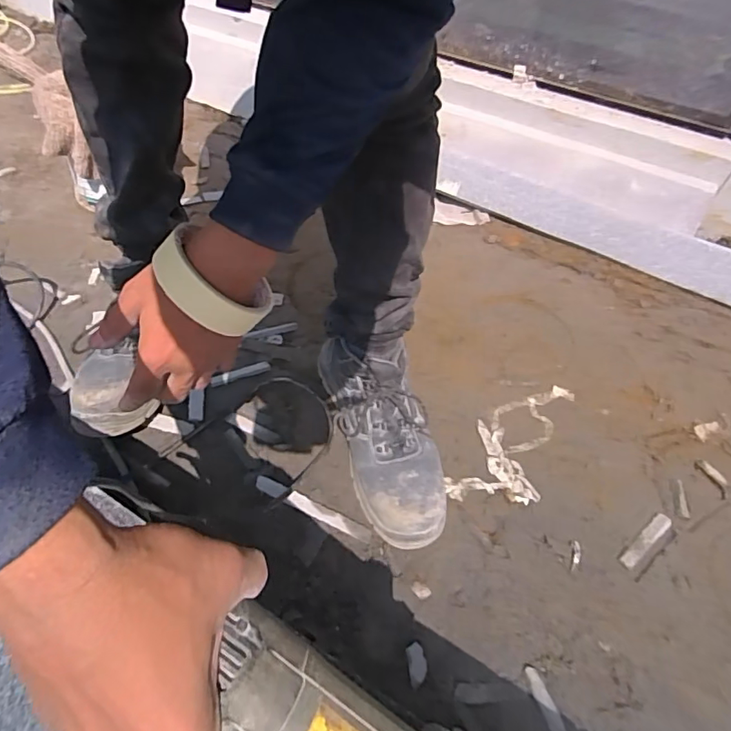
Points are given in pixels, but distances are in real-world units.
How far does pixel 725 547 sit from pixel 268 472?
580 millimetres

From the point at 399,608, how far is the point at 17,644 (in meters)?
0.468

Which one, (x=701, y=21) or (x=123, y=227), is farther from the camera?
(x=701, y=21)

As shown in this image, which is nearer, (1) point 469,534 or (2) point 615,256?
(1) point 469,534

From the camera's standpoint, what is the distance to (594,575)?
651mm

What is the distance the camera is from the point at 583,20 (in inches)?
36.10

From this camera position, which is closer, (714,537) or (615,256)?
(714,537)

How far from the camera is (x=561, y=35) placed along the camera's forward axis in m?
0.943

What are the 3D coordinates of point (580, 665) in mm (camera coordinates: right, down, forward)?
(228, 316, 596)

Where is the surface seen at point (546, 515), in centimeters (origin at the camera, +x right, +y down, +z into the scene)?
(22.8, 18.6, 68.9)

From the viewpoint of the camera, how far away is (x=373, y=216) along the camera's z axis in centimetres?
47.7

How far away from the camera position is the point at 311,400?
731 millimetres

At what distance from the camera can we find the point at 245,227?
319 mm

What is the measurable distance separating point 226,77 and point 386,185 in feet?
3.143

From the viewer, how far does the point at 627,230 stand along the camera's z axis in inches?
38.92

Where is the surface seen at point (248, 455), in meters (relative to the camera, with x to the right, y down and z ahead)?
(-0.156, 0.112, 0.674)

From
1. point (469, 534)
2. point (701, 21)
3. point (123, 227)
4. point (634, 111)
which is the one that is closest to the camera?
point (123, 227)

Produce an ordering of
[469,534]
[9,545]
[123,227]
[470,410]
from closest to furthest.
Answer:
[9,545] → [123,227] → [469,534] → [470,410]

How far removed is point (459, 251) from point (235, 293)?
2.302ft

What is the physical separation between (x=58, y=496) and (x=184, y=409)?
52.7cm

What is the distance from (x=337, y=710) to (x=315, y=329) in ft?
2.087

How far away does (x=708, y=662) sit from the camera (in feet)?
1.984

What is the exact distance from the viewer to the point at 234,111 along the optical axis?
1.194m
